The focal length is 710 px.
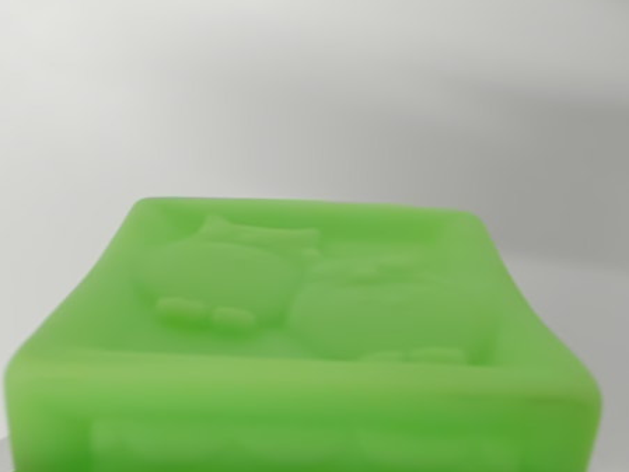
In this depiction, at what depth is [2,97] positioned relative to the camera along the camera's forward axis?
9.51 inches

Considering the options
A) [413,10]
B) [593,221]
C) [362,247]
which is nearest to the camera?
[362,247]

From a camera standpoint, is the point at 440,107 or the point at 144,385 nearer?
the point at 144,385

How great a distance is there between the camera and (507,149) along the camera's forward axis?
9.75 inches

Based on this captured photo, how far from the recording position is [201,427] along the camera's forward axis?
0.070 metres

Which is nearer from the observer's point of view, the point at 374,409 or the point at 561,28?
the point at 374,409

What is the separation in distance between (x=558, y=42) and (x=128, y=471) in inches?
8.30

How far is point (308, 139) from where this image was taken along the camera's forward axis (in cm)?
24.7

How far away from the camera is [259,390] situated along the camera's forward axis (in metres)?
0.069

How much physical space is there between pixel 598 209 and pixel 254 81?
0.428ft

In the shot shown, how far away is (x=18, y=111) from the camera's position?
24.3 cm

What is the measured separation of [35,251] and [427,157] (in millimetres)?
146

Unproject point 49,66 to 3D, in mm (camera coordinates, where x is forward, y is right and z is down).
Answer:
(238, -89, -57)

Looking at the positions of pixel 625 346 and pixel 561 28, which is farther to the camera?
pixel 625 346

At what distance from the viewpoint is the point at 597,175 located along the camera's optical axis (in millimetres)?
251

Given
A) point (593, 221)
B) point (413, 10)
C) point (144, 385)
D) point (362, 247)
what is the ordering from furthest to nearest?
1. point (593, 221)
2. point (413, 10)
3. point (362, 247)
4. point (144, 385)

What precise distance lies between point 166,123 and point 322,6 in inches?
2.63

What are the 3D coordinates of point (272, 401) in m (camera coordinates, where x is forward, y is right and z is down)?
(0.069, -0.004, 0.016)

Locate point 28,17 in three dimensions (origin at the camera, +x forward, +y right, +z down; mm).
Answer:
(233, -95, -72)

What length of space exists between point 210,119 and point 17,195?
0.245 ft

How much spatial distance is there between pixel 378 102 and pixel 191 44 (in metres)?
0.067

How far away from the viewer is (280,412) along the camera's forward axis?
6.9cm

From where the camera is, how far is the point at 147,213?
9.8 centimetres
